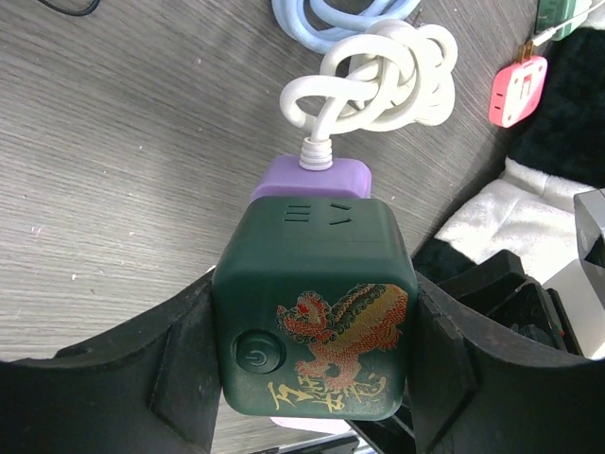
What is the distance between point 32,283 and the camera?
211 mm

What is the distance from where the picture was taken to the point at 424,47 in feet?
0.570

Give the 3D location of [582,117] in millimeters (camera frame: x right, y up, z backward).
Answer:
(266, 104, -373)

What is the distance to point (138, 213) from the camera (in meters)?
0.227

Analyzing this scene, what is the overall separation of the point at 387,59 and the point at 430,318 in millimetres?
122

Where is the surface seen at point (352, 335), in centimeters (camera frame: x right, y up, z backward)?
(1.4, -3.0, -11.3)

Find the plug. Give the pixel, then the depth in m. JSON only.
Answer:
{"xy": [316, 312], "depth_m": 0.111}

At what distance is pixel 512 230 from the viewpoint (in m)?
0.389

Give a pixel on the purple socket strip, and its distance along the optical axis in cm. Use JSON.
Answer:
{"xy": [312, 180], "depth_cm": 17.2}

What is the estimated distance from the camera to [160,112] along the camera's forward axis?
8.26 inches

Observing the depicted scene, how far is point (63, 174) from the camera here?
19.7cm

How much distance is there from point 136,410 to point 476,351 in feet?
0.206

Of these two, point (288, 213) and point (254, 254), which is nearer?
point (254, 254)

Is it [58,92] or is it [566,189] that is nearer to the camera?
[58,92]

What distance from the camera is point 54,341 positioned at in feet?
0.763

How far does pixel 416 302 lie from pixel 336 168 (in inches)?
3.34

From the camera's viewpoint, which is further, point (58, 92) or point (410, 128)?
point (410, 128)

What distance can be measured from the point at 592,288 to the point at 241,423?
0.313 m

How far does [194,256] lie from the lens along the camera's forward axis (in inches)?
10.32
